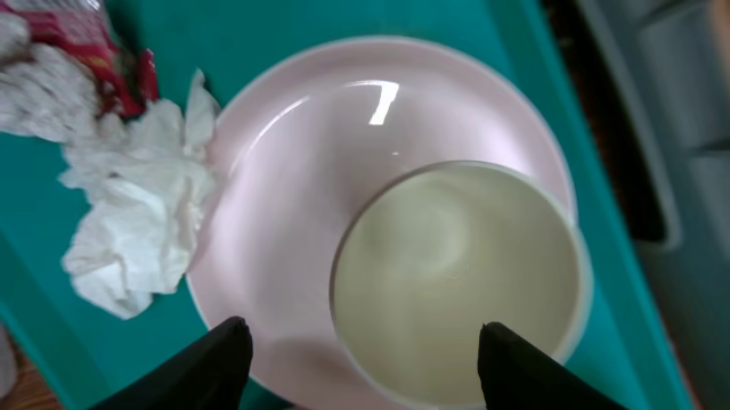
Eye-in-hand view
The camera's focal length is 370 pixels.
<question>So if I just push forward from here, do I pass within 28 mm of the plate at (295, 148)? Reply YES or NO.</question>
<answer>NO</answer>
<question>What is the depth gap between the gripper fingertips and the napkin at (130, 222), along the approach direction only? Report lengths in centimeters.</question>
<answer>7.3 cm</answer>
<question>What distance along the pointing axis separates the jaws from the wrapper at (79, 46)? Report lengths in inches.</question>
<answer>4.0 in</answer>
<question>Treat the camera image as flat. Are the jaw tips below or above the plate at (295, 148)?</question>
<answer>below</answer>
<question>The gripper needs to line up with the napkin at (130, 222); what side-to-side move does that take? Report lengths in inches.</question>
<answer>left by 4.1 in</answer>
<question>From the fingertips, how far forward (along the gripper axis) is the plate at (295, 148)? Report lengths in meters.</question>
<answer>0.107 m</answer>
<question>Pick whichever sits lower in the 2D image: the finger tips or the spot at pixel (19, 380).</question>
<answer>the spot at pixel (19, 380)</answer>
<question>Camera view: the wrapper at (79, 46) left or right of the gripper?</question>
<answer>left</answer>
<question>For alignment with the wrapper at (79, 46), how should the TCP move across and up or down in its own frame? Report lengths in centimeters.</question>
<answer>left by 12.3 cm, up by 6.5 cm</answer>
